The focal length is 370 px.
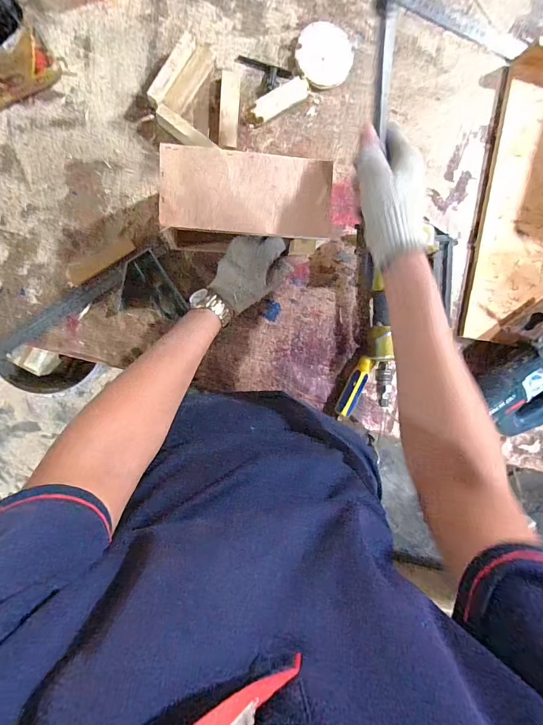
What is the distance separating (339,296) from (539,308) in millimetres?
293

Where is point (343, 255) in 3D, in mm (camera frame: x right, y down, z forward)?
(108, -159, 547)

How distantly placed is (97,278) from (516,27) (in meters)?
0.719

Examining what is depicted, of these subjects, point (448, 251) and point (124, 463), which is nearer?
point (124, 463)

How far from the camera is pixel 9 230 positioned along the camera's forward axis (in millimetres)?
483

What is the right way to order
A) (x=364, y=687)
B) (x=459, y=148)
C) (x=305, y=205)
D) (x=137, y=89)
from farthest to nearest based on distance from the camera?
(x=459, y=148) > (x=137, y=89) > (x=305, y=205) > (x=364, y=687)

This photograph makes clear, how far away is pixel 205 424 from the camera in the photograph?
0.435m

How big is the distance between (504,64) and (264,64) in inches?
14.28

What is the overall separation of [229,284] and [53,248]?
0.802 ft

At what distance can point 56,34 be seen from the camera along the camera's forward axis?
18.35 inches

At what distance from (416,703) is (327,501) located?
0.484 ft

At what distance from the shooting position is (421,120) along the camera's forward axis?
546 mm

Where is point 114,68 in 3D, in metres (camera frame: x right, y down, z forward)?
(-0.206, -0.384, 0.482)

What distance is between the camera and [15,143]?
47.5 cm

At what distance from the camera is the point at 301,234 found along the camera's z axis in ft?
1.404

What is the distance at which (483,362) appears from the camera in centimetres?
58.7

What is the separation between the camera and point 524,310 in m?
0.561

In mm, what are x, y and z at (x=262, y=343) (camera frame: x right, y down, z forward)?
(-13, -29, 545)

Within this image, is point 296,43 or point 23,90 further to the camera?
point 296,43

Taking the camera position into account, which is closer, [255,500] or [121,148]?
[255,500]

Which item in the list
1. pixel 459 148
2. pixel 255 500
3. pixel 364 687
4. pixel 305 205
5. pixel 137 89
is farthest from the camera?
pixel 459 148

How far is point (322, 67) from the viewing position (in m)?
0.512

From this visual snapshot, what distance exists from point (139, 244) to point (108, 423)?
0.276 meters
